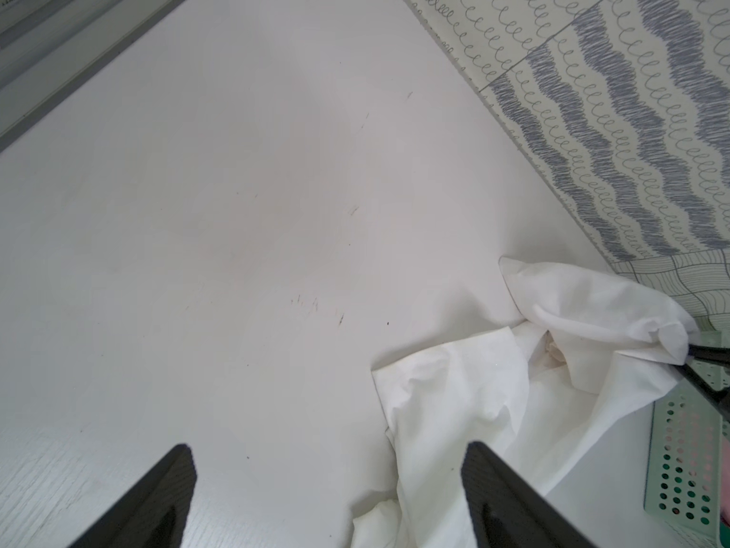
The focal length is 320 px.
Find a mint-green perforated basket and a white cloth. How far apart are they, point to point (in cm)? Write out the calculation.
Mint-green perforated basket: at (689, 426), depth ≈ 53.4 cm
White cloth: at (486, 388), depth ≈ 35.6 cm
Difference across the image ≈ 44.2 cm
Depth difference = 53.4 - 35.6 = 17.8 cm
Straight-line distance = √(difference across the image² + depth difference²) = √(44.2² + 17.8²) = 47.6 cm
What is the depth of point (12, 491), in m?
0.196
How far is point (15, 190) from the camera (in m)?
0.217
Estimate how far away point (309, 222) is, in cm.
31.2
